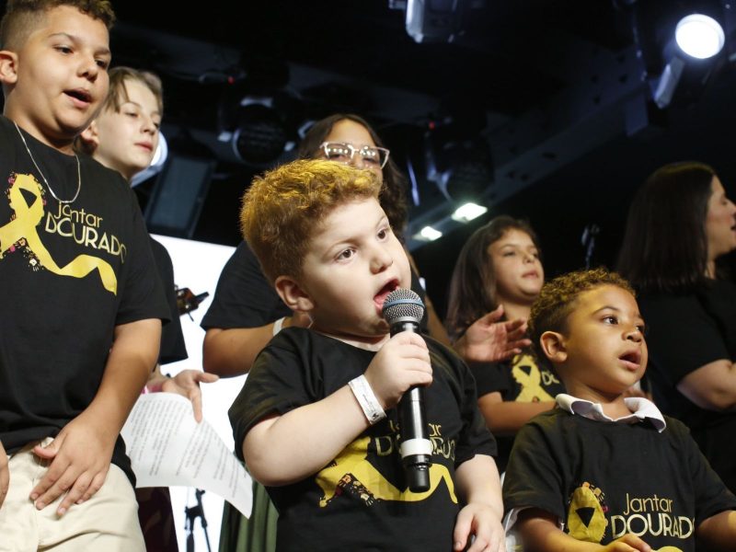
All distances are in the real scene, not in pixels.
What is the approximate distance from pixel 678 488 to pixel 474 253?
4.56ft

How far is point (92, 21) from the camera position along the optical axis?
6.48 ft

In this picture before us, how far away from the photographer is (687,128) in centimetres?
468

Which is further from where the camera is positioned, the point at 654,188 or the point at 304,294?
the point at 654,188

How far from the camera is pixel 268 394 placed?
1483 millimetres

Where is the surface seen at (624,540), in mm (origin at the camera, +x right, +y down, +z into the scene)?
(447, 462, 1609)

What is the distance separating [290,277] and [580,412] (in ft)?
2.50

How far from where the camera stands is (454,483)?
5.30ft

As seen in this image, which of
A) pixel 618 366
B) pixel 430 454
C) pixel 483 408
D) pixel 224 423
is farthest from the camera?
pixel 224 423

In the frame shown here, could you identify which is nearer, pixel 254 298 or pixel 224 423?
pixel 254 298

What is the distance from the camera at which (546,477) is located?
188 cm

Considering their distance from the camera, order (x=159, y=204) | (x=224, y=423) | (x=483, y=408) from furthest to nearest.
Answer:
(x=159, y=204) → (x=224, y=423) → (x=483, y=408)

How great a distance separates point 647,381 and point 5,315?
209 cm

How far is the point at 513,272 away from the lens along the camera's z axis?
3.04 meters

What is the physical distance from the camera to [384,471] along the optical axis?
4.85 feet

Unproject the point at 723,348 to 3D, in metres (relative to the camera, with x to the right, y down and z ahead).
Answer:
(0.96, 0.19, 2.48)

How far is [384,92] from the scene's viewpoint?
16.8 ft

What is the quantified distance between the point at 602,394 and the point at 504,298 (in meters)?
0.98

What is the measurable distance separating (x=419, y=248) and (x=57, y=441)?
187 inches

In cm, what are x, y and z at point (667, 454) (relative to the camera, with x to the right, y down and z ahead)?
(63, 38, 195)

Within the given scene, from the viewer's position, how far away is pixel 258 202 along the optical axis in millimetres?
1704

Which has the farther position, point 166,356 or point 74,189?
point 166,356

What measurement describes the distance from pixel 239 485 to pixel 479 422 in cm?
62
